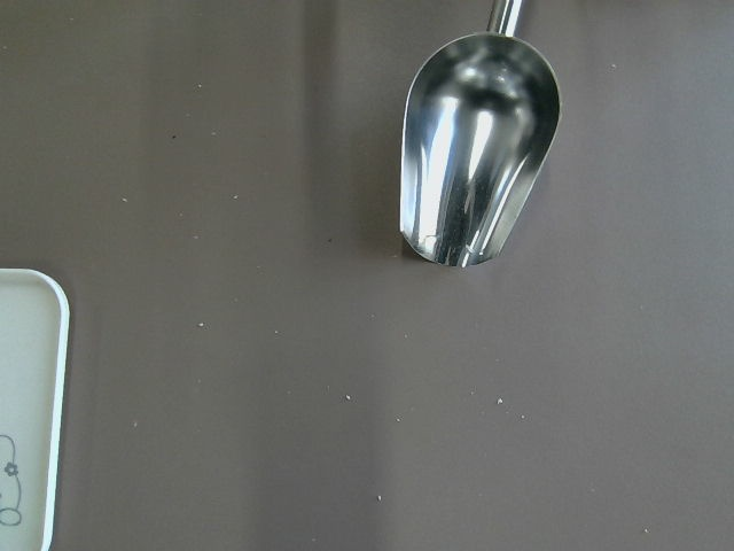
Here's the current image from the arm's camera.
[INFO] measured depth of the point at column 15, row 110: 0.414 m
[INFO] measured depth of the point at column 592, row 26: 0.373 m
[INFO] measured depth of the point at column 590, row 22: 0.374 m
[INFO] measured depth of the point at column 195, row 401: 0.375 m
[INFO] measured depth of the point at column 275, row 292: 0.378 m
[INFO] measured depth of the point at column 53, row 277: 0.396 m
